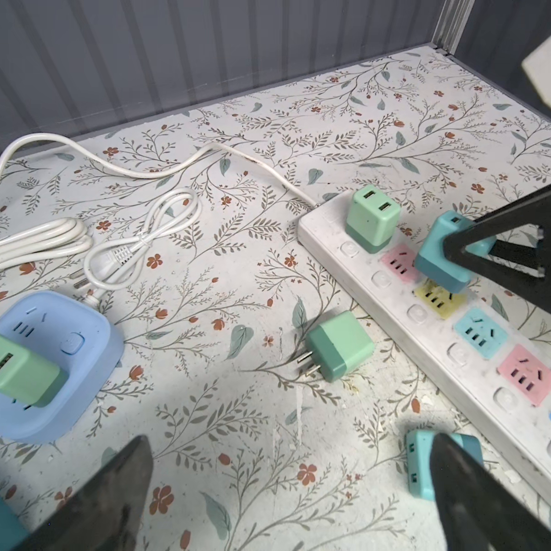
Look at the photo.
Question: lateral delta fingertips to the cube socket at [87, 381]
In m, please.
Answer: left: 0.154 m

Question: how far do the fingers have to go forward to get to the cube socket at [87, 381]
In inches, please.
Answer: 4.7 in

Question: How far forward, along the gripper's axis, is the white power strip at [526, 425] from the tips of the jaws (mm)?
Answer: 90 mm

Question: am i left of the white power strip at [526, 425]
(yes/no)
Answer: yes

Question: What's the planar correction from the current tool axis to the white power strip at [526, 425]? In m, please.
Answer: right: 0.172 m and down: 0.102 m

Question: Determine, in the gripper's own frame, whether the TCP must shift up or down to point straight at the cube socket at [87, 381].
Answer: down

